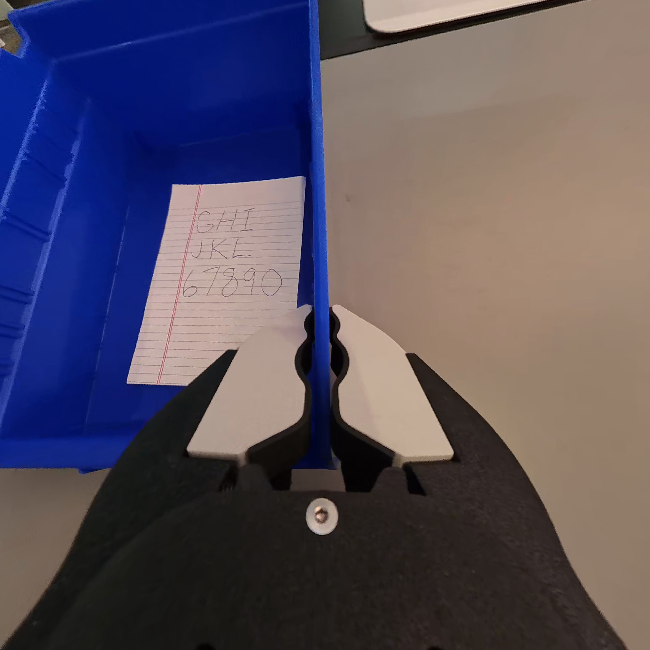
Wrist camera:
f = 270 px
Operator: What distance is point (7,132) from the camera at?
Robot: About 180 mm
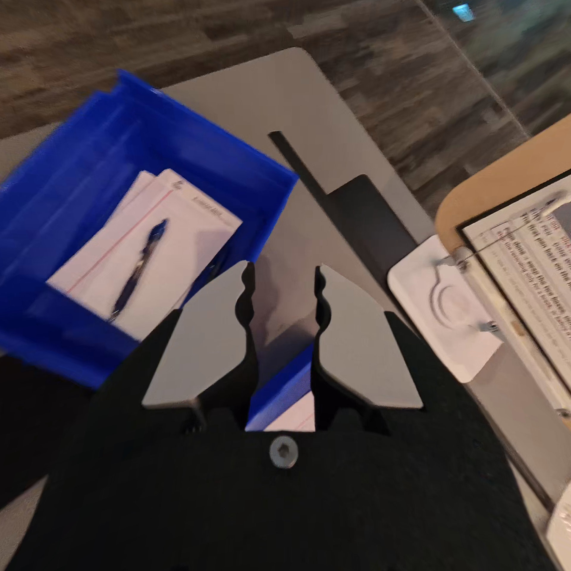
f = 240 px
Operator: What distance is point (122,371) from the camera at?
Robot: About 68 mm
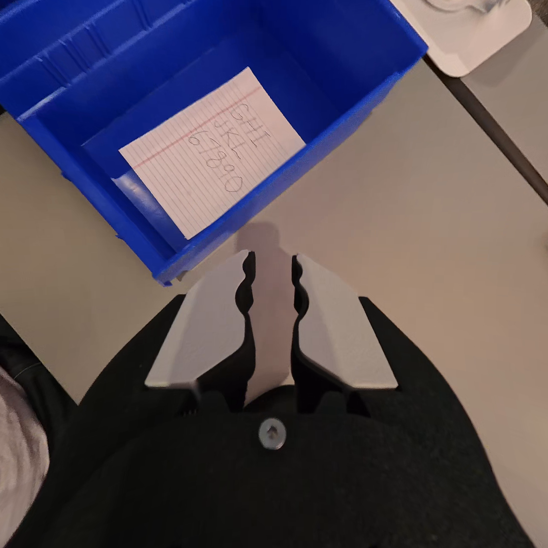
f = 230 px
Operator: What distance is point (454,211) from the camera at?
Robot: About 288 mm
